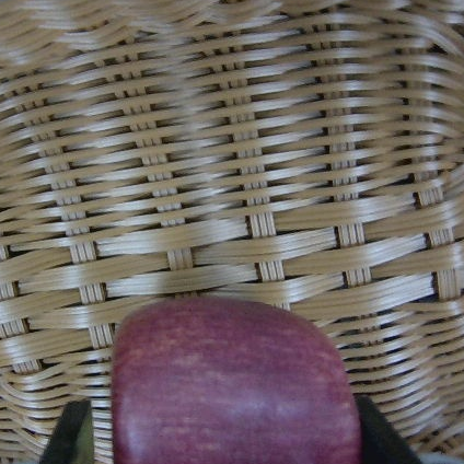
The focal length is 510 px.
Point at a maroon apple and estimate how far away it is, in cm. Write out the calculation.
Pixel: (234, 405)
Edges: (113, 397), (351, 397)
Apparent span = 351 − 113 = 238 px
Real span ≈ 6.3 cm
Depth = focal length × real span ÷ apparent span = 510 × 6.3 ÷ 238 = 13.5 cm
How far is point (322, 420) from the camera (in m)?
0.129
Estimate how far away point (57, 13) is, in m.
0.150
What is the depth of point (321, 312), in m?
0.191
